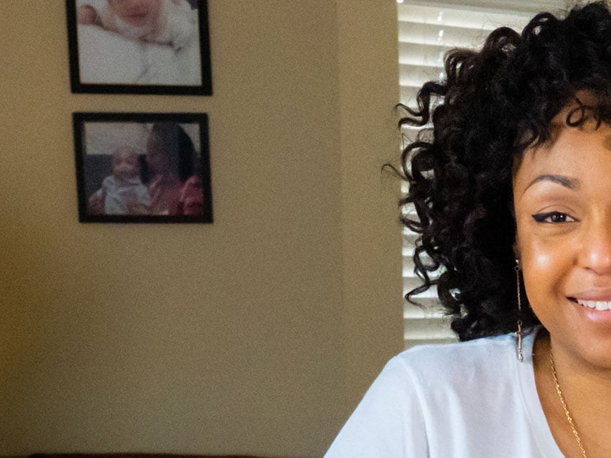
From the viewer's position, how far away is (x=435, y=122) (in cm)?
161

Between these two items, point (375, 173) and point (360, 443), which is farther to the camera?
point (375, 173)

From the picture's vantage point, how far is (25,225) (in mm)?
3364

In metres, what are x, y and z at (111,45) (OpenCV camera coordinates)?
(-0.58, -0.55, 3.28)

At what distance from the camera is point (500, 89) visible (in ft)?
4.84

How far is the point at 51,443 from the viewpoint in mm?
3449

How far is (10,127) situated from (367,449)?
7.13 feet

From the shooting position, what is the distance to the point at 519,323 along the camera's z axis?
5.29 ft

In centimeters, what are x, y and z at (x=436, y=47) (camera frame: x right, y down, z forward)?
(40, -55, 327)

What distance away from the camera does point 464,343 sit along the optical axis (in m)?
1.63

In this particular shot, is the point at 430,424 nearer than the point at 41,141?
Yes

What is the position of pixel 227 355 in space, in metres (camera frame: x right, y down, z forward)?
(-0.24, 0.40, 3.42)

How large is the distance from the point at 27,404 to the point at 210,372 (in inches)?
23.0

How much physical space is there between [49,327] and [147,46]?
36.4 inches

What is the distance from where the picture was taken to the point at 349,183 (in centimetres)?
325

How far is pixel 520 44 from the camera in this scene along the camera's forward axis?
149 centimetres

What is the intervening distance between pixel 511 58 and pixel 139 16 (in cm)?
197

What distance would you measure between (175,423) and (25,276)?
66 centimetres

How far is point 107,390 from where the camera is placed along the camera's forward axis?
3.43 m

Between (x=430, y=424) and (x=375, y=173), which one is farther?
(x=375, y=173)

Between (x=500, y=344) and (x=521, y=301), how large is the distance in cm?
8
